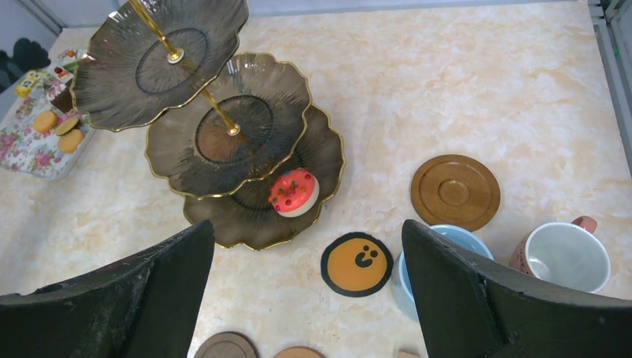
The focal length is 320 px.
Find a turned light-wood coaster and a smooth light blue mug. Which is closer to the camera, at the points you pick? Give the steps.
Turned light-wood coaster: pixel (454, 189), depth ≈ 42.4 cm
Smooth light blue mug: pixel (405, 302), depth ≈ 35.3 cm
Compare the depths: 35.3 < 42.4
Closer to the camera: smooth light blue mug
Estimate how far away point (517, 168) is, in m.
0.426
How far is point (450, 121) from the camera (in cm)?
47.5
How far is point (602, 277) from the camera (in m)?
0.284
